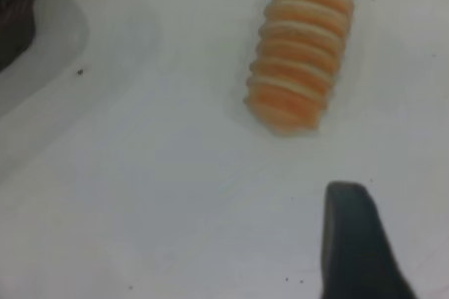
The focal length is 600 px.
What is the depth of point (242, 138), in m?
0.440
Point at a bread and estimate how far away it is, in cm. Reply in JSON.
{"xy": [303, 33], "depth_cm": 42.0}
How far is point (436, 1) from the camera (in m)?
0.465
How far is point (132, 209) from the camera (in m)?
0.429
